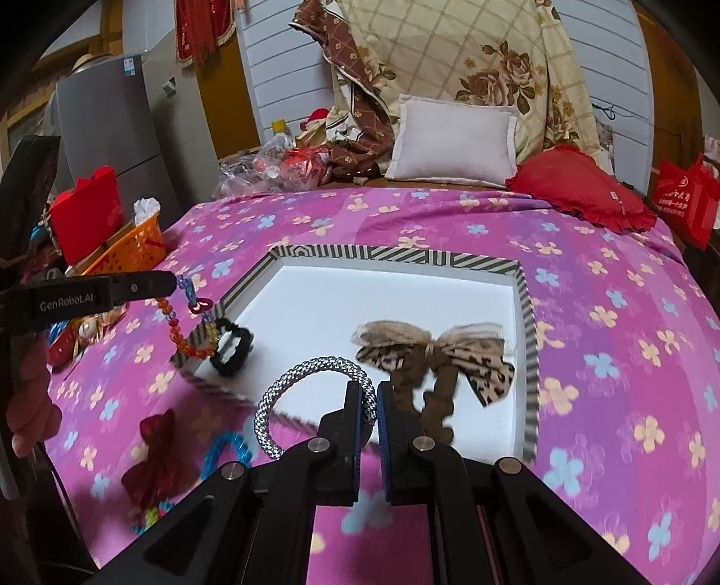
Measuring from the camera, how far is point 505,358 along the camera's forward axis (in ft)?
0.747

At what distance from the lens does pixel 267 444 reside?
0.389ft

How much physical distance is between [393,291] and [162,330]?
1.137 ft

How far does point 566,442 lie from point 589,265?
0.301 m

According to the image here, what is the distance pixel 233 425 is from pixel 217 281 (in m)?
0.280

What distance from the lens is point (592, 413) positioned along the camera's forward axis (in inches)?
6.60

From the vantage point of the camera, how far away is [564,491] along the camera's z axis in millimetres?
131

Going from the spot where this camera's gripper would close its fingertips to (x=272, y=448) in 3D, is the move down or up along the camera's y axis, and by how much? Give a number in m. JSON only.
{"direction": "down", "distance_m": 0.025}

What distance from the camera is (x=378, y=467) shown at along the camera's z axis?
18.0cm

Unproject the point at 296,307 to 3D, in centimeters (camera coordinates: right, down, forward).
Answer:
(-7.8, -1.5, 32.6)

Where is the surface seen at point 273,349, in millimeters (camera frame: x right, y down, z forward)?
(-93, 32, 280)

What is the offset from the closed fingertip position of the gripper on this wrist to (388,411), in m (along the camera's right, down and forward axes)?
(0.009, -0.003, -0.031)

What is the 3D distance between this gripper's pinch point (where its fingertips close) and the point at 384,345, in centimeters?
10.1

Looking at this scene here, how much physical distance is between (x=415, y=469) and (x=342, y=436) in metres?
0.027

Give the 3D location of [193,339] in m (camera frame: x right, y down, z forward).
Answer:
(-0.187, 0.022, 0.267)

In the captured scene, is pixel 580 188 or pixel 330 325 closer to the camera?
pixel 330 325

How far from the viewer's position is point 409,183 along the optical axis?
30.27 inches

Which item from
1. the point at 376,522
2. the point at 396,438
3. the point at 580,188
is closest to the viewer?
the point at 396,438

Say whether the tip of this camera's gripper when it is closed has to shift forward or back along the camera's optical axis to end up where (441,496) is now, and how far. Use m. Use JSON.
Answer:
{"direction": "back", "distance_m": 0.073}

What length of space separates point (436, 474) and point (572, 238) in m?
0.506

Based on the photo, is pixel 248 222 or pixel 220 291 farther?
pixel 248 222

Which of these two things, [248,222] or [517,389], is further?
[248,222]

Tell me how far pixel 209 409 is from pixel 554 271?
0.452m

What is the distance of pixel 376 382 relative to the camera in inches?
9.12

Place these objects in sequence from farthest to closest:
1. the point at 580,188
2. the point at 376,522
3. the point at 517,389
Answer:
the point at 580,188 → the point at 517,389 → the point at 376,522

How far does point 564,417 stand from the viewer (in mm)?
175

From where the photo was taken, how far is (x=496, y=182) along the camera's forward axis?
0.669 meters
